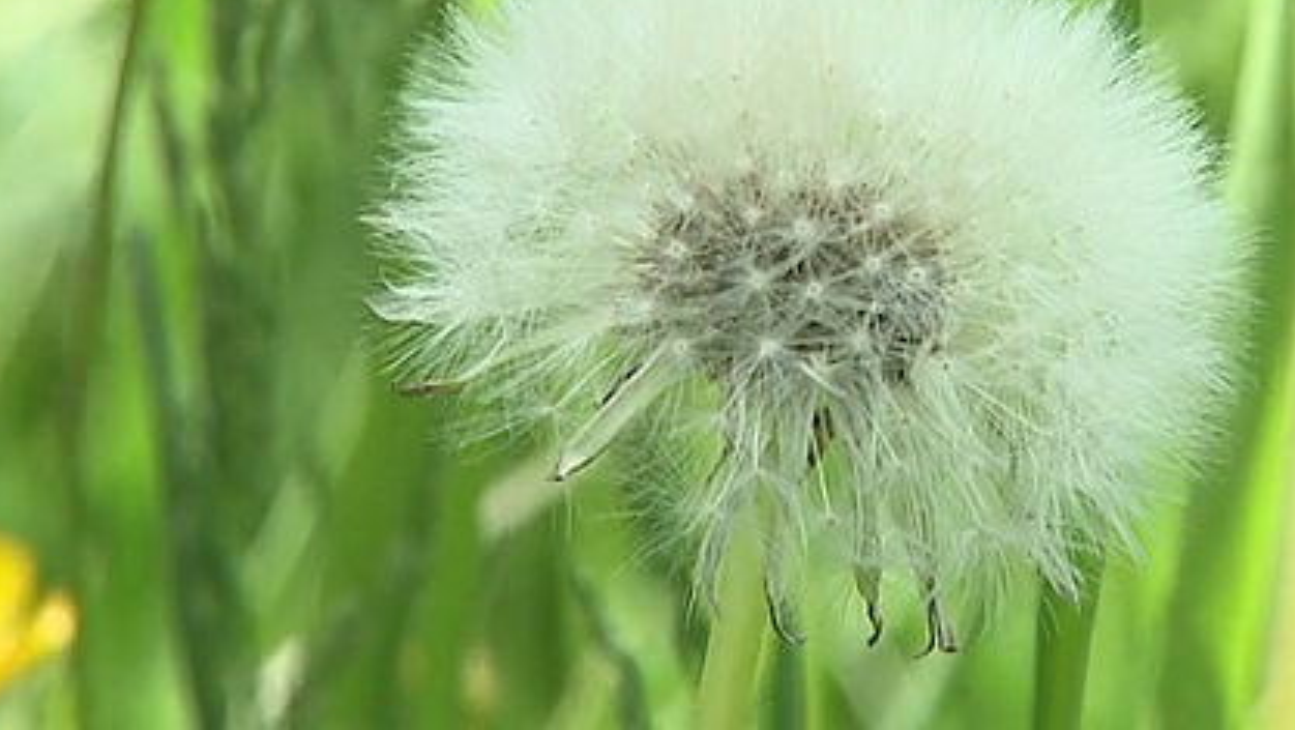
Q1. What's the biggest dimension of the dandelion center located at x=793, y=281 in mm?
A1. 16 mm.

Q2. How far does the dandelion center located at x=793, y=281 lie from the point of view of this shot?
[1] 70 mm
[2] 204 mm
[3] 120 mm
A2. [2]

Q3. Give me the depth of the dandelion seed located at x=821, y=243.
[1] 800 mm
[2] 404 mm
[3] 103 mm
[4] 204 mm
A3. [4]

